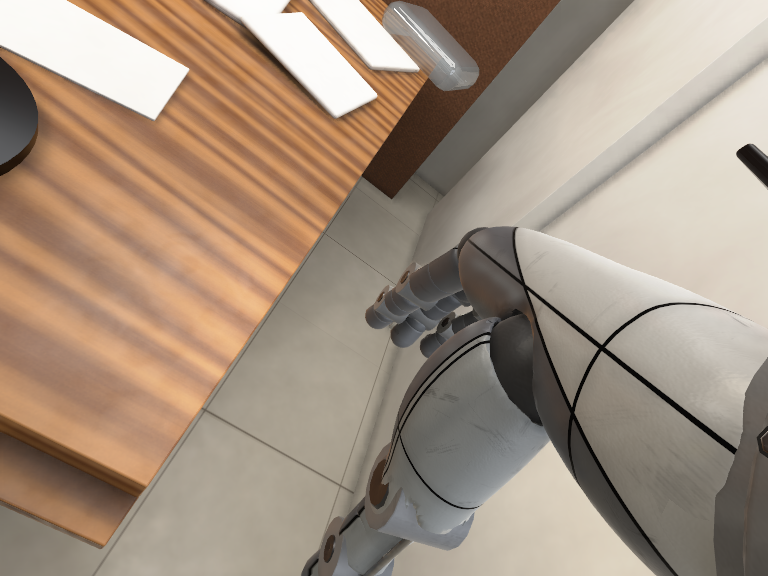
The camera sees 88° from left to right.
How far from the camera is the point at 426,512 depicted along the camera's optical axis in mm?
95

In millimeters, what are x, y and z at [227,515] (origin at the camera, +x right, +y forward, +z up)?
(-389, 986, -565)

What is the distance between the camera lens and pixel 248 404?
116.1 centimetres

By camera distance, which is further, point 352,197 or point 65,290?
point 352,197

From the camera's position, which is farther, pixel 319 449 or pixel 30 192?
pixel 319 449

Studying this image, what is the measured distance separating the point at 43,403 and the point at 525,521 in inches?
26.23

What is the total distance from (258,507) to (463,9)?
6.137 feet

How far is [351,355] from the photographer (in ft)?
4.819

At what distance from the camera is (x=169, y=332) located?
16.06 inches

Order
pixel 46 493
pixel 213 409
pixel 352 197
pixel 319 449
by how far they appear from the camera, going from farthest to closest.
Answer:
pixel 352 197
pixel 319 449
pixel 213 409
pixel 46 493

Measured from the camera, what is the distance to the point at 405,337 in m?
0.222

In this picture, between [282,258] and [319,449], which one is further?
[319,449]

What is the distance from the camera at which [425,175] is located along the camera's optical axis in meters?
2.519

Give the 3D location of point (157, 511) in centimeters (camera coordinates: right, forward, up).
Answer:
(-52.2, 91.4, -51.5)

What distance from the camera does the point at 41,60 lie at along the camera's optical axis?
0.491 meters

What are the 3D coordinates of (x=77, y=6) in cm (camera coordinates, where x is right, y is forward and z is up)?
(-44.9, 58.2, 41.3)

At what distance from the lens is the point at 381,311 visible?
0.674 ft

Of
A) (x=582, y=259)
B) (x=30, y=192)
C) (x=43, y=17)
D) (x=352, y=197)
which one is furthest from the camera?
(x=352, y=197)

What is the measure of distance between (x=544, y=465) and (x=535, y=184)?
2.880 feet

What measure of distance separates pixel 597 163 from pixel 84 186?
1.094 meters

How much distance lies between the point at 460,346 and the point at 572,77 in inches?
73.94

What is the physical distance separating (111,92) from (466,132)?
205.0cm

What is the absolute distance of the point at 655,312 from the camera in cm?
6.4
